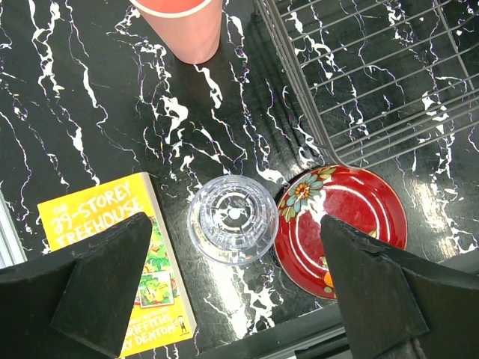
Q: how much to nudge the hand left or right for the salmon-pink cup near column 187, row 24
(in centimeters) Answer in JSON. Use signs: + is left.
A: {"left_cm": 4.4}
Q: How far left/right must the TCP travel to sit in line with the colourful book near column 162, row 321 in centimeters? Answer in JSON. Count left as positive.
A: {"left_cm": 8.8}
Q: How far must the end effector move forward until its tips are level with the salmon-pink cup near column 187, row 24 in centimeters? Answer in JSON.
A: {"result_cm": 17.9}
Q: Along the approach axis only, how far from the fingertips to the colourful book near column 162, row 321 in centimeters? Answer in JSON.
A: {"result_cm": 1.1}
